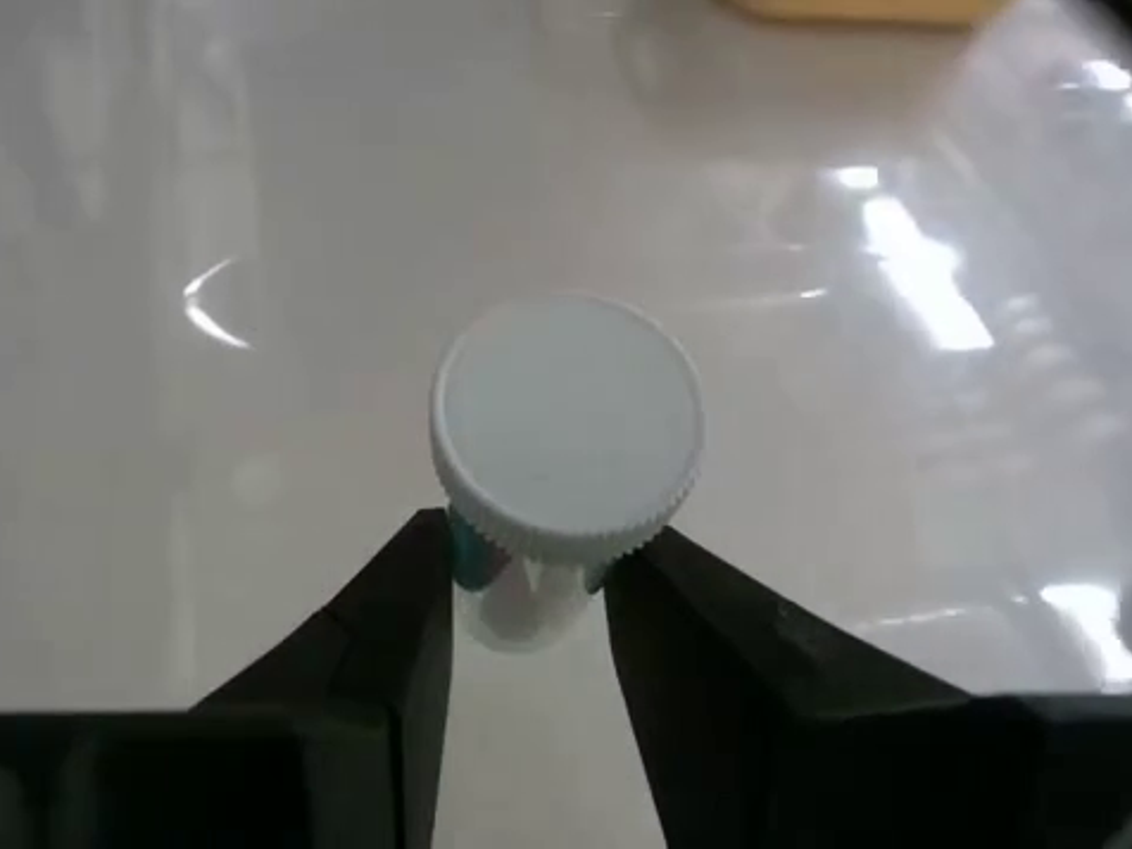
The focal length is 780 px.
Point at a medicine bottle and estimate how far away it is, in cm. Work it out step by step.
Location: (562, 457)
Edge pixels: (446, 491), (703, 440)
Span in the image = sqrt((703 - 446)^2 + (491 - 440)^2) = 262 px
True span: about 2.3 cm
Depth = focal length * true span / span in the image = 780 * 2.3 / 262 = 6.8 cm
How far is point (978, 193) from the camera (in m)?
0.353
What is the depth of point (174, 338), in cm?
25.0
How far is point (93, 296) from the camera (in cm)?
25.4
